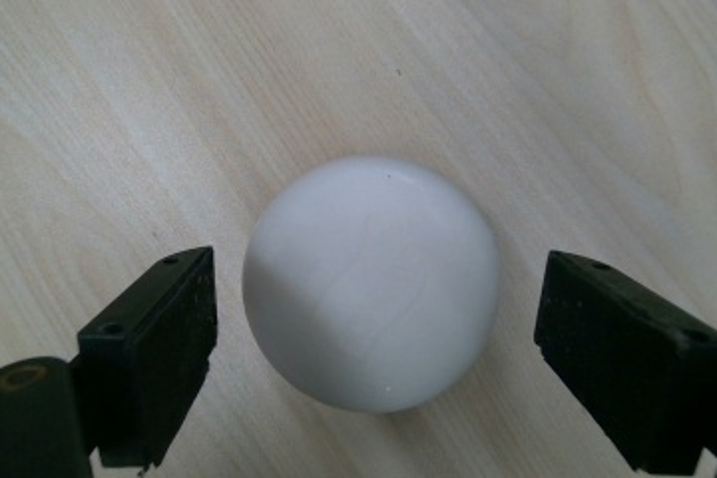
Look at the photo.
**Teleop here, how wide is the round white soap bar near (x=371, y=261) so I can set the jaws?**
62 millimeters

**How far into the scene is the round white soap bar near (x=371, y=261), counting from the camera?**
103 millimeters

